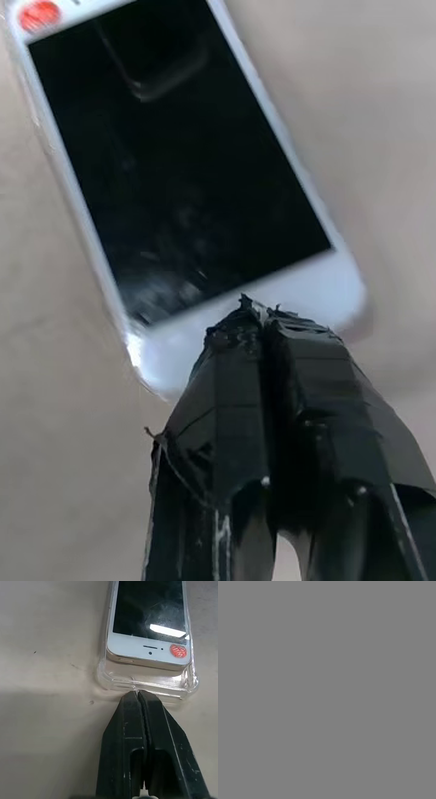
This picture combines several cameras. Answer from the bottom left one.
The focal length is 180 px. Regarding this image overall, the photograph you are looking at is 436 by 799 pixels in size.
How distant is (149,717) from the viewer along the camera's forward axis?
7.0 centimetres

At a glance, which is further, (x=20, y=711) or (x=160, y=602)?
(x=160, y=602)

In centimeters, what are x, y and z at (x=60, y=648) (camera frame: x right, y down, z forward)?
(-3.0, -2.6, 11.4)

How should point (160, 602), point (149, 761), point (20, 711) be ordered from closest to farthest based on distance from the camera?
point (149, 761)
point (20, 711)
point (160, 602)

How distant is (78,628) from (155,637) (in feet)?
0.170

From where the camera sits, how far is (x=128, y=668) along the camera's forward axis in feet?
0.364

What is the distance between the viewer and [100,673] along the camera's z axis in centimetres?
10.7

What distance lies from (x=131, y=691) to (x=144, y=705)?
1.9 centimetres

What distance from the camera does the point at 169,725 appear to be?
0.067 metres

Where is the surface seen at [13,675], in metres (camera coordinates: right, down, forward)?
(-0.053, -0.008, 0.103)

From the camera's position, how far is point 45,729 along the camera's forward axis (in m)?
0.092

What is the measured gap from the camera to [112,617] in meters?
0.120

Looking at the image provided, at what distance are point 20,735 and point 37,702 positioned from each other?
18mm

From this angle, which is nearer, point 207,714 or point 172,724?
point 172,724

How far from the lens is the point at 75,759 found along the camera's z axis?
86mm

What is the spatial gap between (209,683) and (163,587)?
0.081 meters

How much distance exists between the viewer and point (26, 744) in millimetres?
88

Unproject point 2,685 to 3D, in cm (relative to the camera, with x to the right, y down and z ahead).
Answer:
(-5.8, -0.3, 10.0)

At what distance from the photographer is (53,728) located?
0.092 meters

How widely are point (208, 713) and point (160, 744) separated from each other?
6.1 centimetres

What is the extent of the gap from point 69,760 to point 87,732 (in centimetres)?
1.5

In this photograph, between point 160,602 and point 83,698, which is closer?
point 83,698

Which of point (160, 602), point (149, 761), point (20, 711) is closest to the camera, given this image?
point (149, 761)
